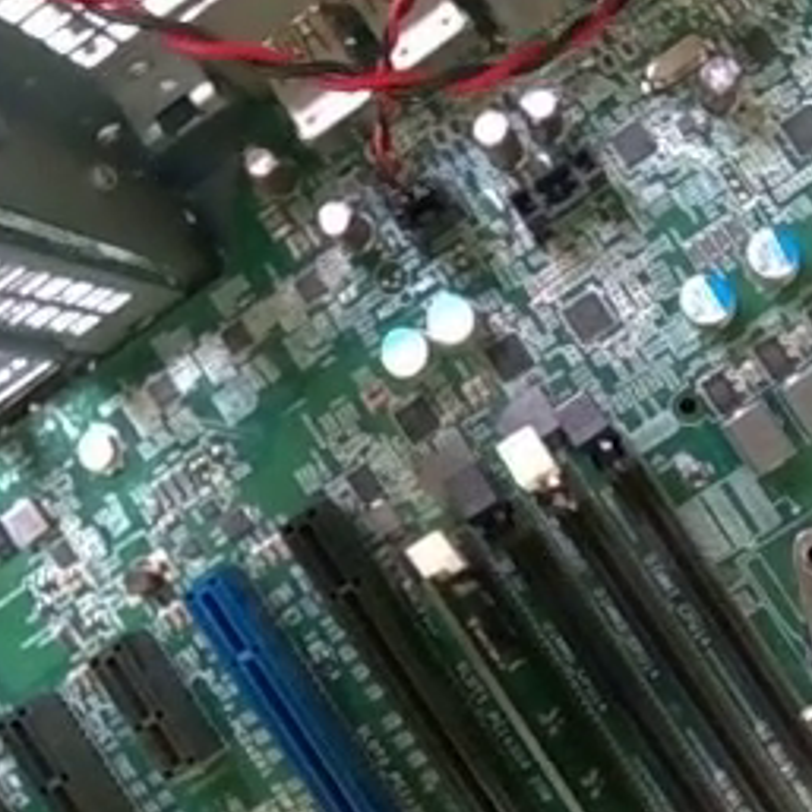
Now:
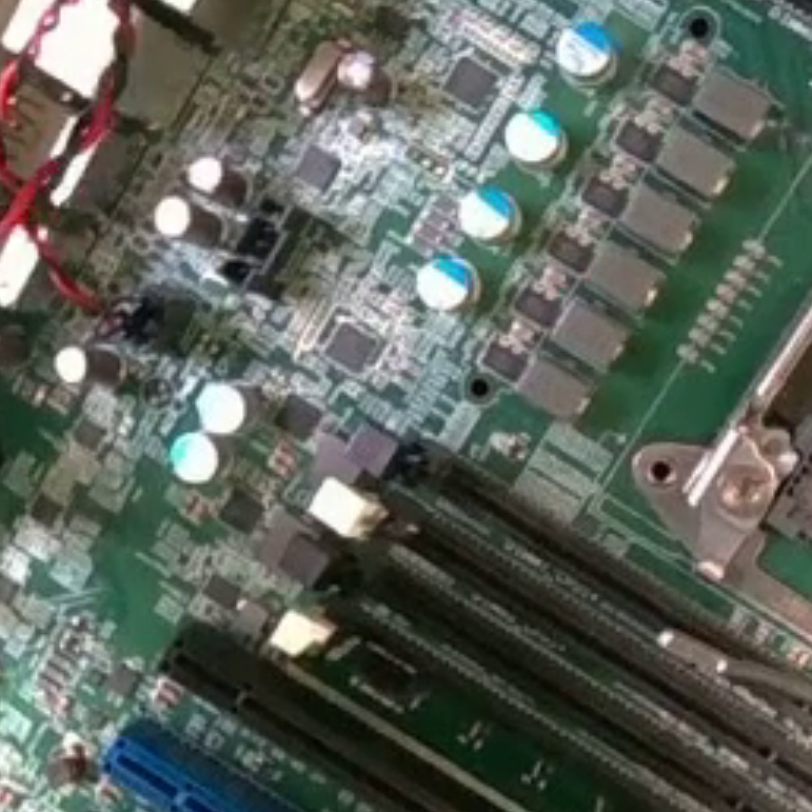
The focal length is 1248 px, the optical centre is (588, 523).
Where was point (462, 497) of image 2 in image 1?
[631, 498]
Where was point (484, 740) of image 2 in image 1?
[558, 729]
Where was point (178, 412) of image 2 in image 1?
[402, 303]
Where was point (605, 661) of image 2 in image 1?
[690, 704]
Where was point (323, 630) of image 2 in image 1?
[457, 562]
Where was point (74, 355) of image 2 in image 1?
[340, 211]
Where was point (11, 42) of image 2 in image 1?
out of view
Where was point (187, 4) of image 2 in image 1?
out of view
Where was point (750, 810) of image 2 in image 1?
out of view
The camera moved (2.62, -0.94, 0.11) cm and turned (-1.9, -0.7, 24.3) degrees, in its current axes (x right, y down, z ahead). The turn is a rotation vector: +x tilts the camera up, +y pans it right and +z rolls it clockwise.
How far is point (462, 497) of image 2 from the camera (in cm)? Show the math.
In image 1: (631, 498)
Lens distortion: small
Without the rotation = (631, 498) rotated by (1.9, 0.7, -24.3) degrees = (623, 439)
Parallax in x = 623 - 462 = 161 px
Pixels from centre = 623 - 588 = 35 px
Depth = (focal length * move right - pixels from centre * move ahead) / parallax = (1248 * 2.62 - 35 * 0.11) / 161 = (3269.76 - 3.85) / 161 = 3265.91 / 161 = 20.3 cm
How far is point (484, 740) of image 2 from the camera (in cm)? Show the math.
In image 1: (558, 729)
Lens distortion: small
Without the rotation = (558, 729) rotated by (1.9, 0.7, -24.3) degrees = (651, 679)
Parallax in x = 651 - 484 = 167 px
Pixels from centre = 651 - 588 = 63 px
Depth = (focal length * move right - pixels from centre * move ahead) / parallax = (1248 * 2.62 - 63 * 0.11) / 167 = (3269.76 - 6.93) / 167 = 3262.83 / 167 = 19.5 cm
